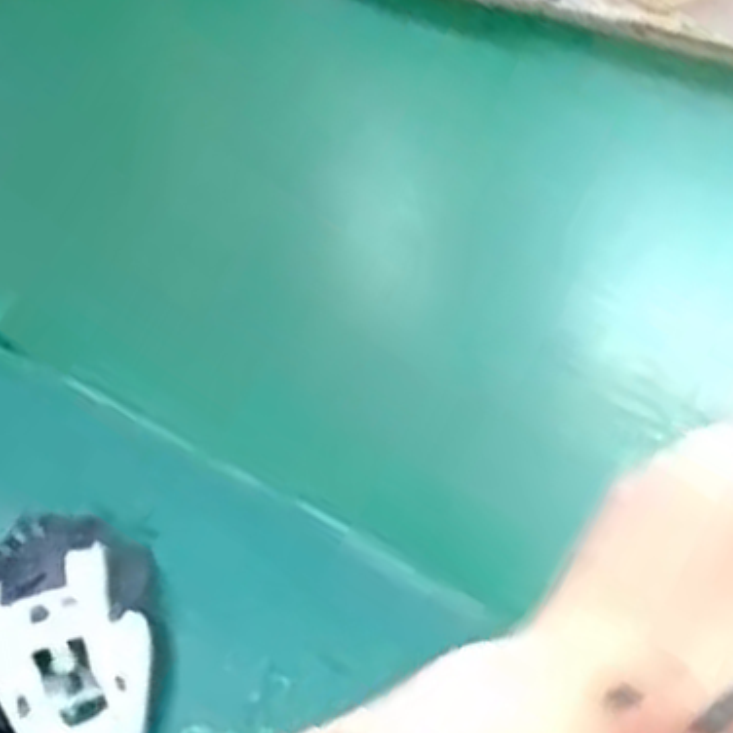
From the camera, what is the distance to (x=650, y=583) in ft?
1.207

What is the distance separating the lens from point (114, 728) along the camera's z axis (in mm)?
532

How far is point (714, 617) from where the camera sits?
0.353m

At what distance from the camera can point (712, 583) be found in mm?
356

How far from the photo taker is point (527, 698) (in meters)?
0.360

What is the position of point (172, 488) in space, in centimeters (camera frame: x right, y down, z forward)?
(-10.0, 6.4, 79.4)

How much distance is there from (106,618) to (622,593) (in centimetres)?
23.9

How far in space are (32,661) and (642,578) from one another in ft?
0.850

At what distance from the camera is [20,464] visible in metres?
0.742

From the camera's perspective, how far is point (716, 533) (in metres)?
0.361

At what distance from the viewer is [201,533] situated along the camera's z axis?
805 mm

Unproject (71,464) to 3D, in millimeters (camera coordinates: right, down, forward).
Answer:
(-146, 49, 762)

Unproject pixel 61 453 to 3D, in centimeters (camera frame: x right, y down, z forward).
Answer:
(-15.0, 4.3, 76.0)

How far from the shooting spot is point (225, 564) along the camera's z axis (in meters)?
0.817
